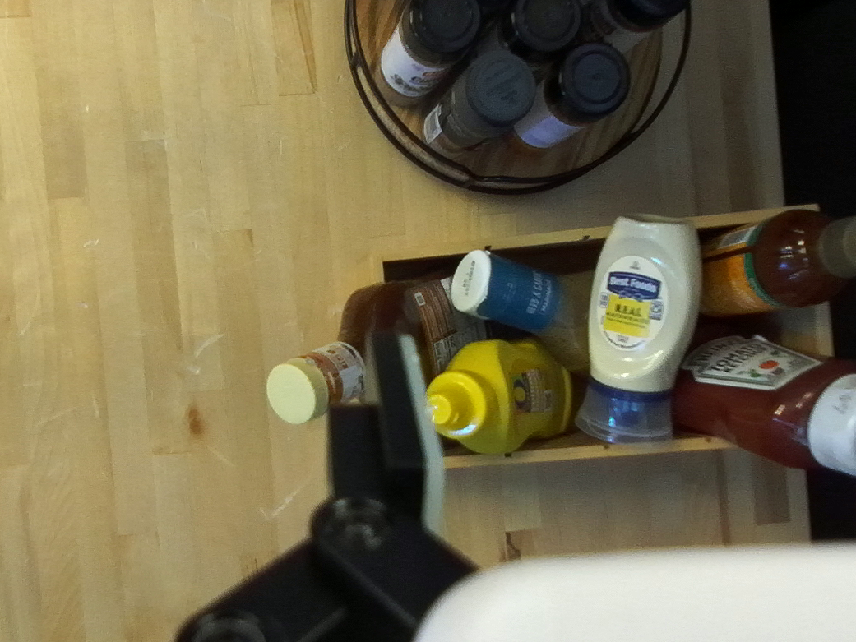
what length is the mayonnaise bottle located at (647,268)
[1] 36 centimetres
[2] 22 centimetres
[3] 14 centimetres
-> 3
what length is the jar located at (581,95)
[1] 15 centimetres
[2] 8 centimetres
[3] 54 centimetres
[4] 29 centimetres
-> 2
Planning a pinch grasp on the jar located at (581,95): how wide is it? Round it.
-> 4 centimetres
